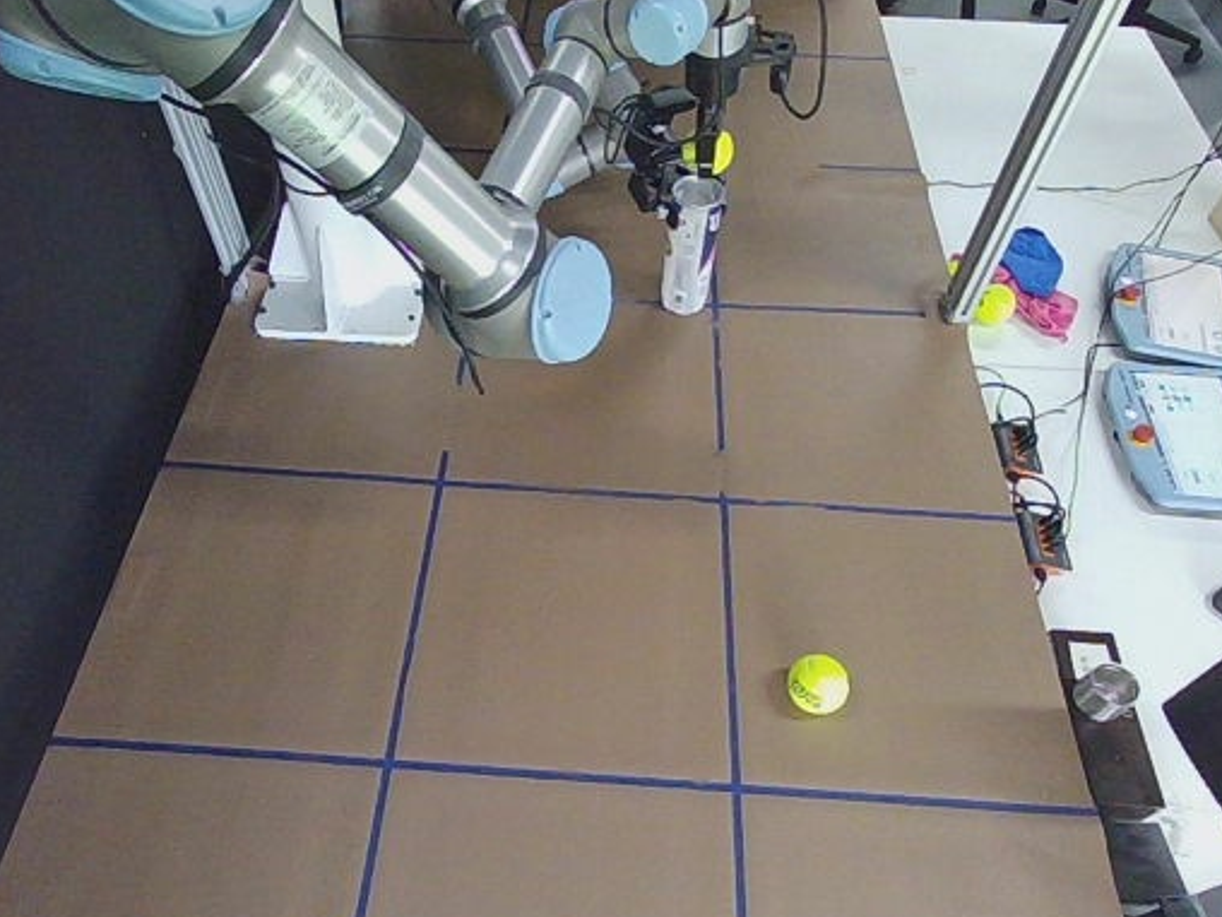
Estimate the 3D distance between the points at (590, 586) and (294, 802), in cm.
44.0
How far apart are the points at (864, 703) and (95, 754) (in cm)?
90.7
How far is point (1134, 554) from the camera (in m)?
1.312
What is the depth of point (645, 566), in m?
1.180
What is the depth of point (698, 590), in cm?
115.8
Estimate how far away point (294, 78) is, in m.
0.632
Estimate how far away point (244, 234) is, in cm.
141.0
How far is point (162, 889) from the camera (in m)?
0.946
